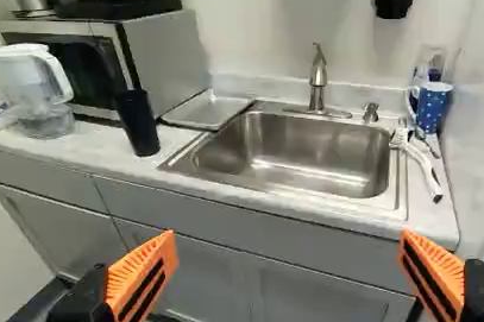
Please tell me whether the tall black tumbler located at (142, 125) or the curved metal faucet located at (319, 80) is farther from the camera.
curved metal faucet
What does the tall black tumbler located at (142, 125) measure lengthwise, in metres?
0.187
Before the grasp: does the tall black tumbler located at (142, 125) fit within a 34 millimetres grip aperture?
no
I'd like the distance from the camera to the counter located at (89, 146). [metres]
0.871
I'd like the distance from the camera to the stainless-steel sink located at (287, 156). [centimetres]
112.8
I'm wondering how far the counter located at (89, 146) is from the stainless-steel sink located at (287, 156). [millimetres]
662
